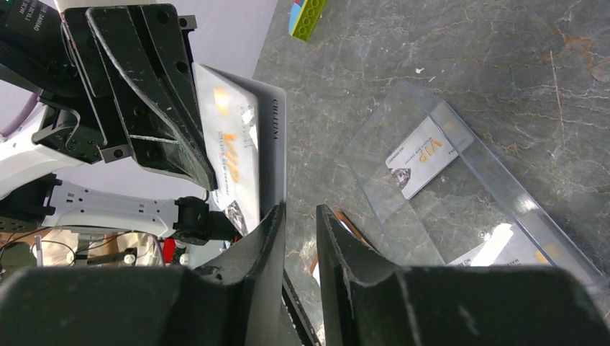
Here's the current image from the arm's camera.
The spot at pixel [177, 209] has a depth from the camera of 0.597 m.
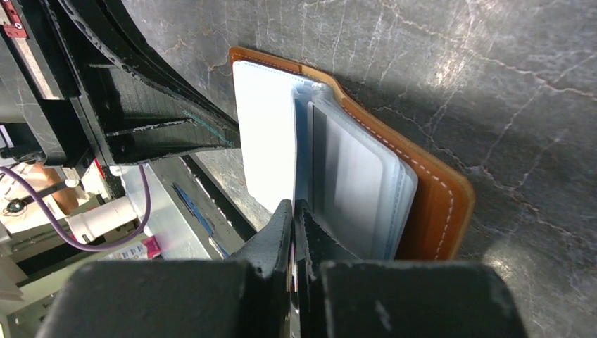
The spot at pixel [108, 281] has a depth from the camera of 0.033 m.
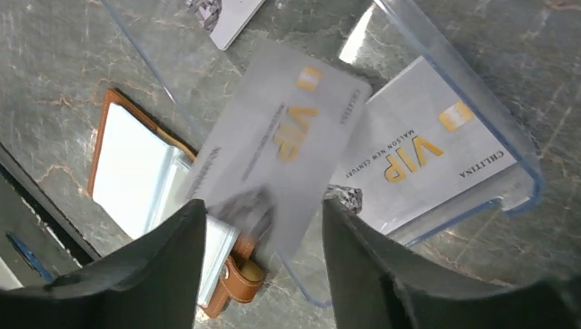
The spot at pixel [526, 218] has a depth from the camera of 0.171 m.
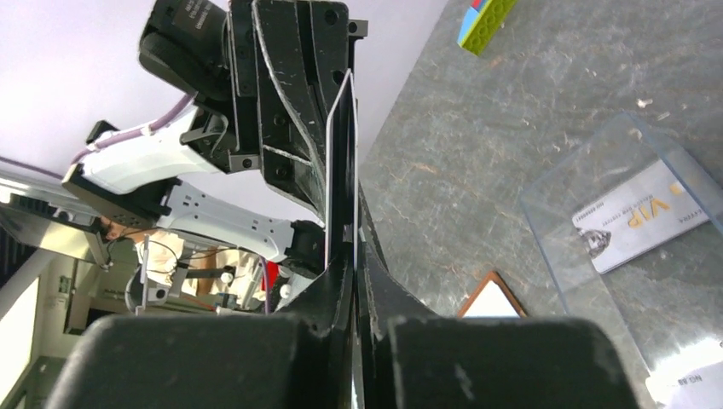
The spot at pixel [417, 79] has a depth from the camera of 0.703 m.
